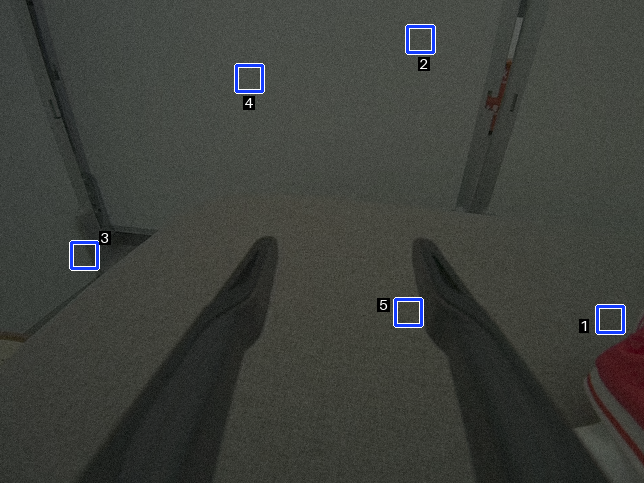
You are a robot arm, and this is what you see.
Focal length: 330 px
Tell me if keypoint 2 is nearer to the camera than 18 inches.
No.
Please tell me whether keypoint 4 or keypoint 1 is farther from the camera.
That's keypoint 4.
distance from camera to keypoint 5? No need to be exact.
It's about 11 inches away.
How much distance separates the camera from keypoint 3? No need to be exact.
Its depth is about 29 inches.
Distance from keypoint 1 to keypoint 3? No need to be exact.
Straight line: 35 inches.
